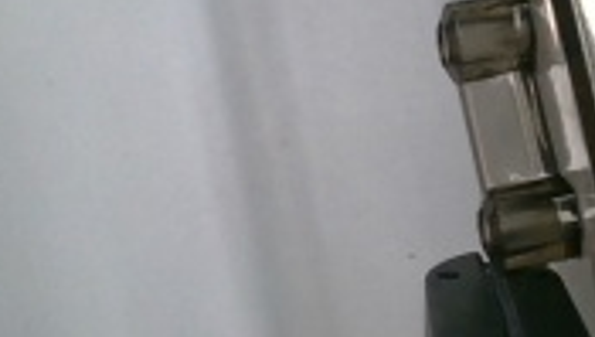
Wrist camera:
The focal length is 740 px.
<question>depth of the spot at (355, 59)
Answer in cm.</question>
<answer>About 18.8 cm from the camera.</answer>
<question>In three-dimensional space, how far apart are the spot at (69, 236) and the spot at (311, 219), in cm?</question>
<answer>Estimated: 5.6 cm.</answer>
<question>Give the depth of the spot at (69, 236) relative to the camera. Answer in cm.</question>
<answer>It's 18.2 cm away.</answer>
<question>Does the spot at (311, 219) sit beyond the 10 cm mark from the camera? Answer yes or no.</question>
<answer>Yes.</answer>
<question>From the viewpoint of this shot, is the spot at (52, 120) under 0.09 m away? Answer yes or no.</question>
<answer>No.</answer>
